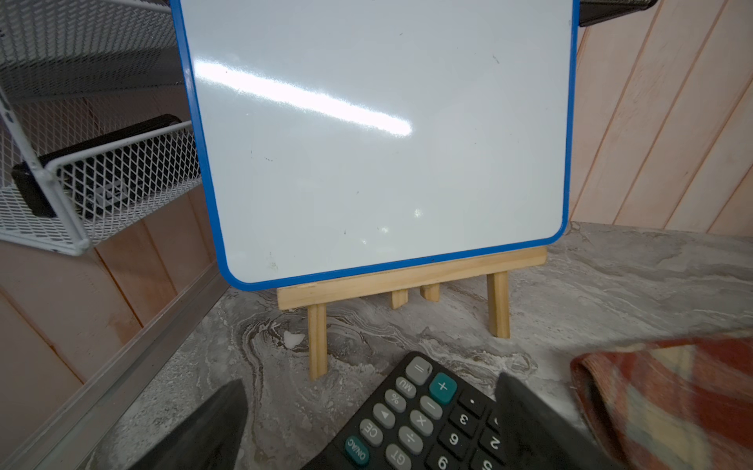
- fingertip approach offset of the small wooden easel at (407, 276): 0.11 metres
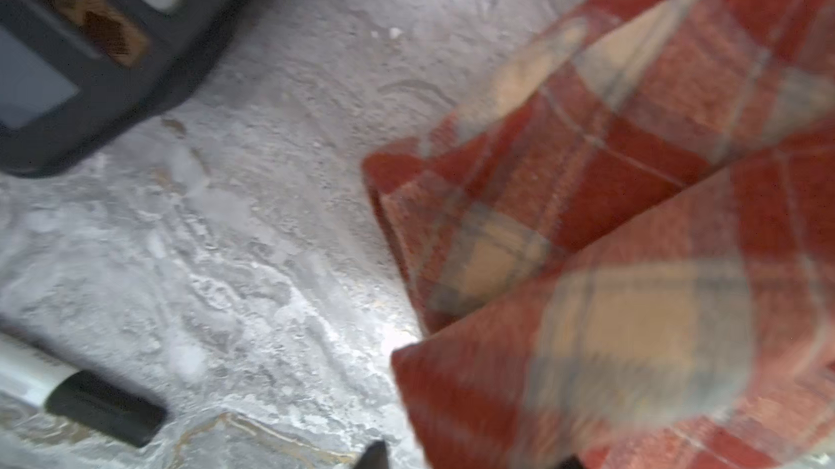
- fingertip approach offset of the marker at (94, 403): 0.03 metres
